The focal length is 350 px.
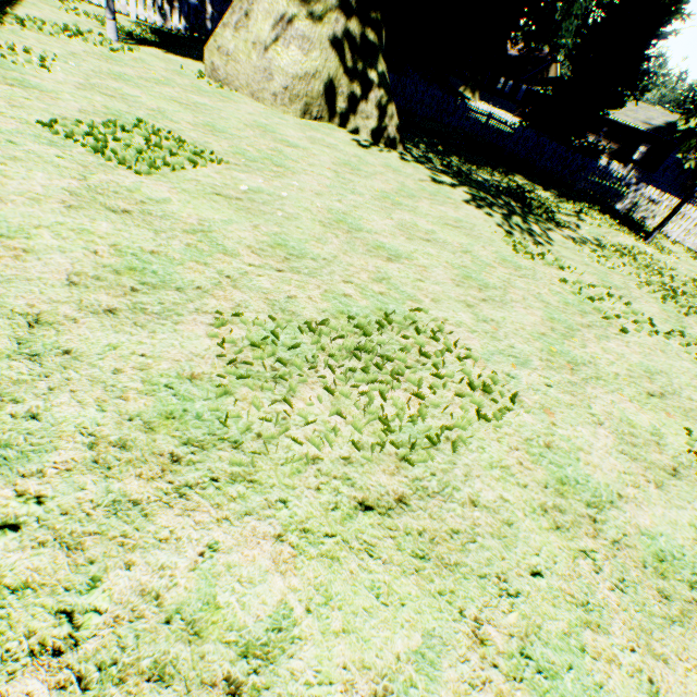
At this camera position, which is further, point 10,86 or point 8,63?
point 8,63

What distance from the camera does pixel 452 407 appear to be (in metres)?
2.82

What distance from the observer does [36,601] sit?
1312mm

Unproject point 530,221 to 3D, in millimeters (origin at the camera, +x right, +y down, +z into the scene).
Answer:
(4960, -3450, 9477)

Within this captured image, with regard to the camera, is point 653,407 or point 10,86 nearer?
point 653,407

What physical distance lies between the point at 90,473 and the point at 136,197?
310cm

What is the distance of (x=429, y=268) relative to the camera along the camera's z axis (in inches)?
185

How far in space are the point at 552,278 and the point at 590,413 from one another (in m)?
3.47

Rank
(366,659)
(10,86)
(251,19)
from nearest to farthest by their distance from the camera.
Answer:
(366,659)
(10,86)
(251,19)

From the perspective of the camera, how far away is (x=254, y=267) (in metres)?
3.39

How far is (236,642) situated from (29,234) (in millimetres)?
3213

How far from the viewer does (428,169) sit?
9656mm

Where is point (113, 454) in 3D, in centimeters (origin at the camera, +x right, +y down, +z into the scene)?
(-119, 54, 177)

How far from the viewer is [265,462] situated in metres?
1.99

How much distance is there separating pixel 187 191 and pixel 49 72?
13.4 ft

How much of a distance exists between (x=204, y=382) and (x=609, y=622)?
274cm

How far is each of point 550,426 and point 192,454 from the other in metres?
2.86

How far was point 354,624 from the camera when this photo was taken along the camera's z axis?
61.8 inches

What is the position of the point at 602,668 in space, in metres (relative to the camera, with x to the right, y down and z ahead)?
(1.29, 1.62, 1.76)

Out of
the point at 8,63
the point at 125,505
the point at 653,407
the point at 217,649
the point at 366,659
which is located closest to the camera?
the point at 217,649

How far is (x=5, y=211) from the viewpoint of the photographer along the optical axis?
2.85 meters

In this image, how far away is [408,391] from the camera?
2.80 metres

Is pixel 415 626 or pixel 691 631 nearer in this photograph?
pixel 415 626
